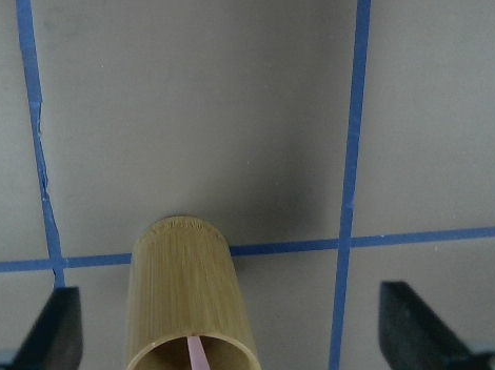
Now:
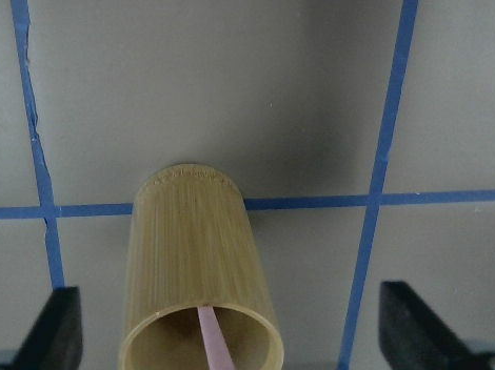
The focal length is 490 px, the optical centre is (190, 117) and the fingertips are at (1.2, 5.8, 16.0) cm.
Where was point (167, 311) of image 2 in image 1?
[162, 341]
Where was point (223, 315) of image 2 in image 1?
[212, 349]
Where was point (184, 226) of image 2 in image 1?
[175, 269]
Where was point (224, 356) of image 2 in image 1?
out of view
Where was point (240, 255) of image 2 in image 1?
[223, 292]
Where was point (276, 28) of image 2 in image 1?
[248, 99]
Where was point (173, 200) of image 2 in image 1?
[165, 247]
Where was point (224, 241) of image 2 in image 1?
[210, 280]
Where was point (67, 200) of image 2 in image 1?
[73, 252]
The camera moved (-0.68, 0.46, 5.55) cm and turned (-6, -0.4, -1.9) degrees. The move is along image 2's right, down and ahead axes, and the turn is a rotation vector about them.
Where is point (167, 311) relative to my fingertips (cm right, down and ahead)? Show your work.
Same point in image 1: (162, 341)
Lens distortion: small
With the camera's turn undone = (162, 341) rotated by (6, 0.4, 1.9) degrees = (160, 281)
Parallax in y = 281 − 311 = -30 px
Pixels from centre = 281 − 117 = 164 px
Depth = (focal length × move down − pixels from centre × move ahead) ÷ parallax = (490 × 0.46 − 164 × 5.55) ÷ (-30) = (225.4 − 910.2) ÷ (-30) = -684.8 ÷ (-30) = 22.8 cm
Right of the camera = (x − centre x) × depth ÷ focal length = (167 − 190) × 22.8 ÷ 490 = -1.1 cm
Down from the camera = (y − centre y) × depth ÷ focal length = (311 − 117) × 22.8 ÷ 490 = 9.0 cm
Offset = (right, down, depth) − fingertips = (-1.1, 9.0, 22.8) − (1.2, 5.8, 16.0) = (-2.3, 3.2, 6.8) cm
Between the fingers? no
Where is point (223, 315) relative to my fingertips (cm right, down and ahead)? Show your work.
Same point in image 1: (212, 349)
Lens distortion: small
With the camera's turn undone = (212, 349) rotated by (6, 0.4, 1.9) degrees = (208, 290)
Parallax in y = 290 − 315 = -25 px
Pixels from centre = 290 − 117 = 173 px
Depth = (focal length × move down − pixels from centre × move ahead) ÷ parallax = (490 × 0.46 − 173 × 5.55) ÷ (-25) = (225.4 − 960.15) ÷ (-25) = -734.75 ÷ (-25) = 29.4 cm
Right of the camera = (x − centre x) × depth ÷ focal length = (223 − 190) × 29.4 ÷ 490 = 2.0 cm
Down from the camera = (y − centre y) × depth ÷ focal length = (315 − 117) × 29.4 ÷ 490 = 11.9 cm
Offset = (right, down, depth) − fingertips = (2.0, 11.9, 29.4) − (1.2, 5.8, 16.0) = (0.8, 6.1, 13.4) cm
Between the fingers? no
